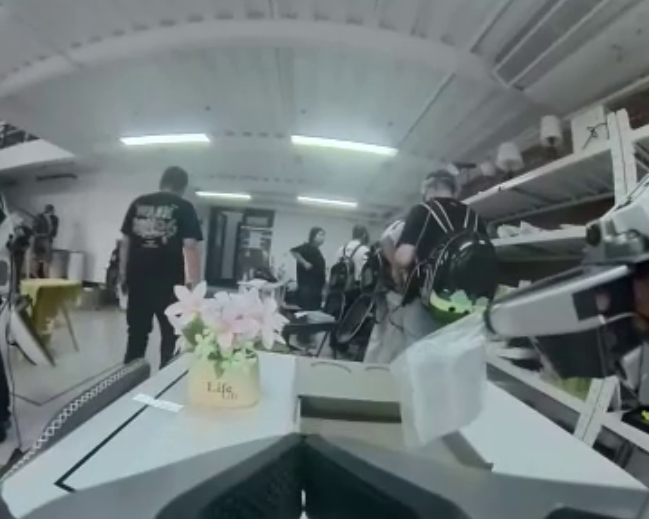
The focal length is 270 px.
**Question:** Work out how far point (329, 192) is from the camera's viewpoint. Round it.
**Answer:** Looking through the camera, point (329, 192) is about 16 feet away.

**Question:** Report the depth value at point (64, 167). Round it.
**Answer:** The distance from the camera to point (64, 167) is 13 feet.

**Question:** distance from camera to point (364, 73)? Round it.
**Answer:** The camera depth at point (364, 73) is 8 feet.

